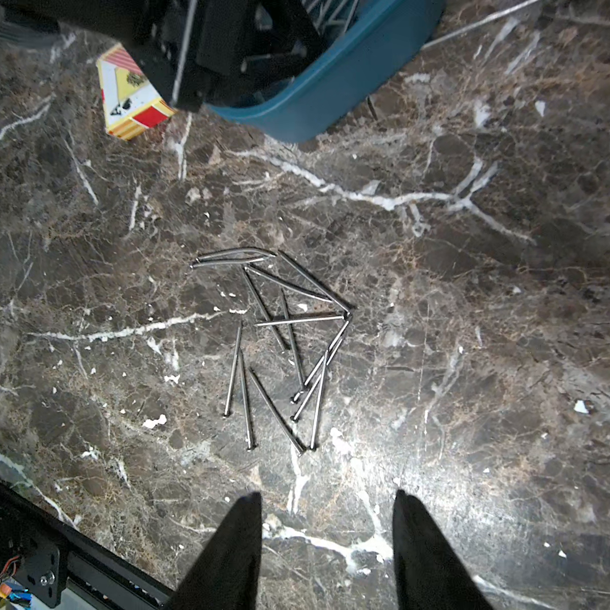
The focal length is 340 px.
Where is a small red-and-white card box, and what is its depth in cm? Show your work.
Position in the image: (132, 105)
Endpoints: (98, 70), (147, 129)
Apparent size = √((147 - 98)² + (129 - 70)²) = 77 px
Physical size ≈ 6.8 cm
Depth = focal length · physical size / apparent size = 340 · 6.8 / 77 = 30.0 cm
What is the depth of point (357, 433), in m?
0.238
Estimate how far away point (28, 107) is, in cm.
38.2
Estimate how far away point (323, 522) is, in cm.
25.0
